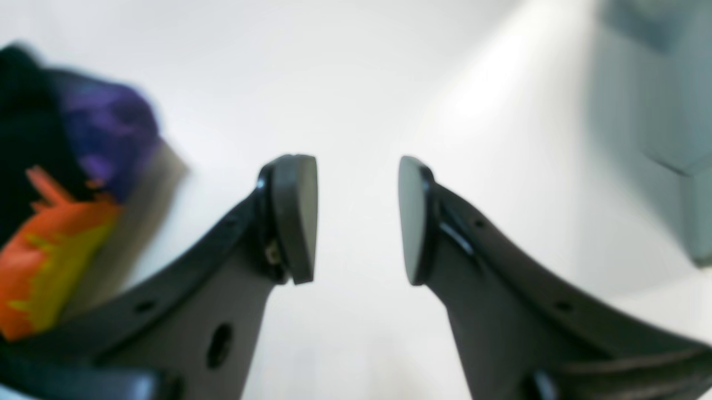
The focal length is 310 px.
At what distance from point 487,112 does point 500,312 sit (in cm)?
26.3

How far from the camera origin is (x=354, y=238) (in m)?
0.211

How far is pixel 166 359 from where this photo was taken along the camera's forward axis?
5.3 cm

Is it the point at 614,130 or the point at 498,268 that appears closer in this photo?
the point at 498,268

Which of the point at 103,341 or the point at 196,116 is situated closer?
the point at 103,341

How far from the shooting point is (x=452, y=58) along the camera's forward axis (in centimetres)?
30.7

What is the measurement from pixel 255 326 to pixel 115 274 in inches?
5.24

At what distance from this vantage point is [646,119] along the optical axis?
332 mm

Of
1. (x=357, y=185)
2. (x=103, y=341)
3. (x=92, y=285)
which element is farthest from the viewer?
(x=357, y=185)

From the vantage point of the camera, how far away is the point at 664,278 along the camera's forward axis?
0.254 meters

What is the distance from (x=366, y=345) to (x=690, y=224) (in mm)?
325

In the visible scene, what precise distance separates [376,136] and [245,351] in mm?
197

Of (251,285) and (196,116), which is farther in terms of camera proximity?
(196,116)

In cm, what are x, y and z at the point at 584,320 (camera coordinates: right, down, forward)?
(3.8, 2.0, 5.1)

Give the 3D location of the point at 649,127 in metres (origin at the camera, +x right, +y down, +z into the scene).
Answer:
(0.318, -0.080, 0.327)

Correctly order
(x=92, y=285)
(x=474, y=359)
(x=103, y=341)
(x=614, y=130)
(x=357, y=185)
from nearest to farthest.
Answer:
1. (x=103, y=341)
2. (x=474, y=359)
3. (x=92, y=285)
4. (x=357, y=185)
5. (x=614, y=130)

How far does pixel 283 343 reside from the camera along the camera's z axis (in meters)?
0.175

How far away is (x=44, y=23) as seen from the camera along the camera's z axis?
0.226 metres

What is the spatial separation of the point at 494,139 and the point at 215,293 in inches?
10.65

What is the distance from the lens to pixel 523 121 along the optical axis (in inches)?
11.49

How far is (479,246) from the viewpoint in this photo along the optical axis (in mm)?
71

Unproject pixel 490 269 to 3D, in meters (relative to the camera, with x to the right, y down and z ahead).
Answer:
(0.029, 0.015, 0.066)

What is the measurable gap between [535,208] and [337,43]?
0.228 metres
